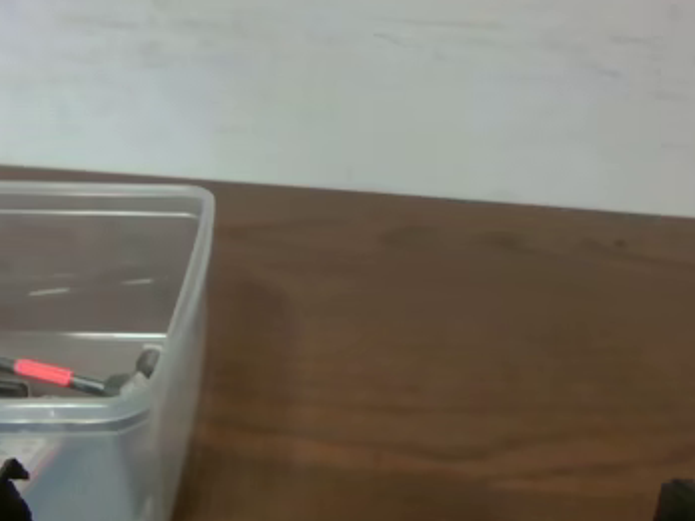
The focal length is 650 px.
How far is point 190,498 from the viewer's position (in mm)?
298

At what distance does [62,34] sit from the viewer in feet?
1.821

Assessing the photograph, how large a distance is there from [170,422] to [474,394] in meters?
0.188

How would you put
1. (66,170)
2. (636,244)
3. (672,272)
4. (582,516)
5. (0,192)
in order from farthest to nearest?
(66,170) > (636,244) > (672,272) > (0,192) > (582,516)

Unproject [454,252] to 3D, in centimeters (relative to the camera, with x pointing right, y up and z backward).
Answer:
(8.6, 0.6, -52.7)

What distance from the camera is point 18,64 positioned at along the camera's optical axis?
571 millimetres

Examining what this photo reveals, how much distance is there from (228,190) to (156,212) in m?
0.259

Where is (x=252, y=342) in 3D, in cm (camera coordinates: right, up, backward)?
(-6.0, -5.2, -40.8)

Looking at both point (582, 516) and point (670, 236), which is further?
point (670, 236)

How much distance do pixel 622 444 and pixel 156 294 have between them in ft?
0.906

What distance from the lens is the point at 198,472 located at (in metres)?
0.313

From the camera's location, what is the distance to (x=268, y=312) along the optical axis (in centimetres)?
43.9

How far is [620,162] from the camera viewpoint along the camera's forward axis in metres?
0.585

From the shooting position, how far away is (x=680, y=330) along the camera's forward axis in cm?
44.6

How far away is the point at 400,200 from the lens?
61.4 centimetres

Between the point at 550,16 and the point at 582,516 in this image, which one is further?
the point at 550,16

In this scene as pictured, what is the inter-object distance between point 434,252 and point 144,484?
0.333 metres

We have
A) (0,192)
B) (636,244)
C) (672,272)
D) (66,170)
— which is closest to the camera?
(0,192)

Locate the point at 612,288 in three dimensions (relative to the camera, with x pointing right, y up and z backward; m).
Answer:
(0.199, -0.022, -0.491)

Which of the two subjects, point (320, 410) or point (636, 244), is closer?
point (320, 410)

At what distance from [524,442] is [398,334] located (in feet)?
0.368

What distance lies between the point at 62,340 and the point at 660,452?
1.151 feet

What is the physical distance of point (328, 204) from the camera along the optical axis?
597mm
